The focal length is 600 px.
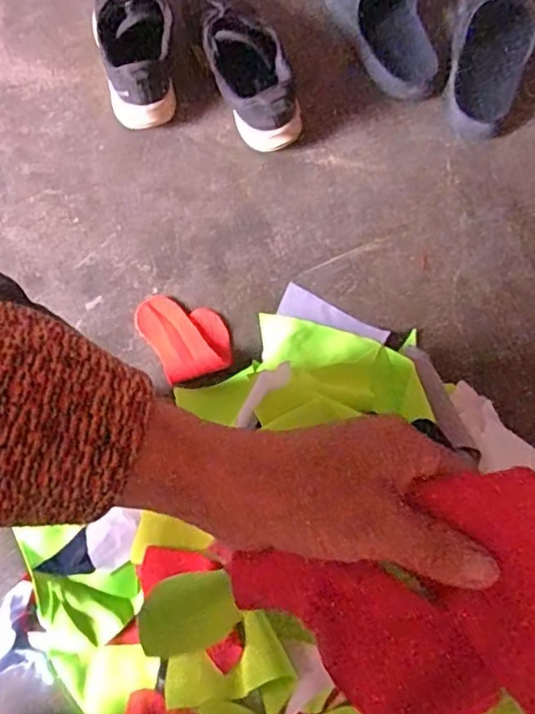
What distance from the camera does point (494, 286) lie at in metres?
0.780

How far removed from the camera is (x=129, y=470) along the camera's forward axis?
22.9 cm

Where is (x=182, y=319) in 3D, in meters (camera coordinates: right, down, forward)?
(-0.106, -0.048, 0.741)

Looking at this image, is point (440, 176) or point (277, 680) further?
point (440, 176)

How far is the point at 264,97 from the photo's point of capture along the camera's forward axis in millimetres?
712

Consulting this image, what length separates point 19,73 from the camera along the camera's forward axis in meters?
0.801

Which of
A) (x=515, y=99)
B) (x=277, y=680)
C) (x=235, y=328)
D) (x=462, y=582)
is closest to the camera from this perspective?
(x=462, y=582)

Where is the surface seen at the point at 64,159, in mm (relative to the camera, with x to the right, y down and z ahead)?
(-272, -266, 780)

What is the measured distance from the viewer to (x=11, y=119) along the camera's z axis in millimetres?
785

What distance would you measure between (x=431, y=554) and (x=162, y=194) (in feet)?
2.110

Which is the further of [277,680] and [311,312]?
[311,312]

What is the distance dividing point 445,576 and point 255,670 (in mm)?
333

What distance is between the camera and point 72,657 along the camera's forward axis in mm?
649

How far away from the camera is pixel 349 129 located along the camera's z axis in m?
0.812

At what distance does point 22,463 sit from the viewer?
0.222m

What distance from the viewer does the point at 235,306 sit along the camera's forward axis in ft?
2.488

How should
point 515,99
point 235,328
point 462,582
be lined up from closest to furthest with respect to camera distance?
point 462,582 < point 235,328 < point 515,99

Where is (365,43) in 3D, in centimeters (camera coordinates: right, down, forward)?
(13.3, -42.7, 80.9)

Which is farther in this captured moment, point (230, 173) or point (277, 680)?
point (230, 173)

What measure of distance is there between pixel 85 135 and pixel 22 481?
26.79 inches

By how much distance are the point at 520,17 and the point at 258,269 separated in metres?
0.508

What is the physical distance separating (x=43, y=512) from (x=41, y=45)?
2.618 ft

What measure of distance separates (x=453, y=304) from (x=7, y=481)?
655 mm
